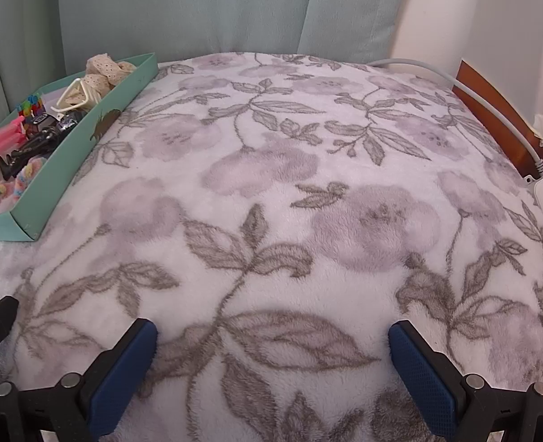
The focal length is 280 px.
**Question:** Say the depth of pixel (262, 189). Answer in m.
**Answer:** 0.155 m.

**Question:** Estimate how far from the lens pixel (417, 71) is. Answer in m.
**Answer:** 0.332 m.

**Question:** What's the depth to pixel (87, 106) in m?
**Answer:** 0.193 m.

**Question:** How much more remote from the camera is pixel (426, 29) than pixel (45, 144) in m?
**Answer:** 0.112 m.

**Question:** Nearer to camera: pixel (407, 439), or pixel (134, 187)?
**Answer:** Pixel (407, 439).

